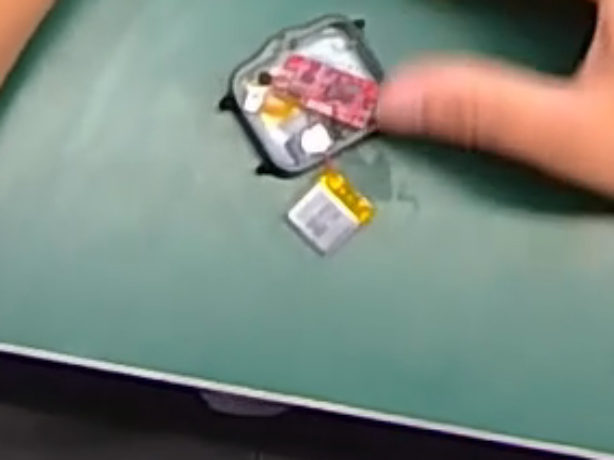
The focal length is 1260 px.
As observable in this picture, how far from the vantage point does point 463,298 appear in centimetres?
39.3

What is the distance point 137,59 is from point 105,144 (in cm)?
2.8

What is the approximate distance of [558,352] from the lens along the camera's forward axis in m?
0.398

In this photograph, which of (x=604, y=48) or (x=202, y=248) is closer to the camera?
(x=604, y=48)

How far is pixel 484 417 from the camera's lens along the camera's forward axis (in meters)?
0.391

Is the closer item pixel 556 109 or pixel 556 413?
pixel 556 109

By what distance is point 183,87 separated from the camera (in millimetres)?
385

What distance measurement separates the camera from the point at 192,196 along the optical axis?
1.259ft

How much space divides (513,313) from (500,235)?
0.024 m

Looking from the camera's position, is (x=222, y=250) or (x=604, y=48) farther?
(x=222, y=250)

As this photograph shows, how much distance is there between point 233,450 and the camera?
63.9 cm

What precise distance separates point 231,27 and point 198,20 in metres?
0.010

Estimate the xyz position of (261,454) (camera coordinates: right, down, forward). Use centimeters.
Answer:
(-2.3, 11.3, 64.1)

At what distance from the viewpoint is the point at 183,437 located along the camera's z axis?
24.99 inches

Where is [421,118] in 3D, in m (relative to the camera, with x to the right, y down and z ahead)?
(0.031, -0.031, 0.353)

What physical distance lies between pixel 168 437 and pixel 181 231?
27.2cm

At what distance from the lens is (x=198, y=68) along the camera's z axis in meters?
0.386

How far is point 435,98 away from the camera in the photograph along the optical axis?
350mm

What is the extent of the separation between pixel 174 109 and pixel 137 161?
0.020 metres

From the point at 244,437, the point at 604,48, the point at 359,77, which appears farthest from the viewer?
the point at 244,437

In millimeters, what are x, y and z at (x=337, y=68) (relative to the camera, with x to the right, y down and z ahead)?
(9, -48, 381)

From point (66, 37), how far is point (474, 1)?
0.403ft

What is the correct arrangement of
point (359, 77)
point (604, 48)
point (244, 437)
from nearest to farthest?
point (604, 48) → point (359, 77) → point (244, 437)
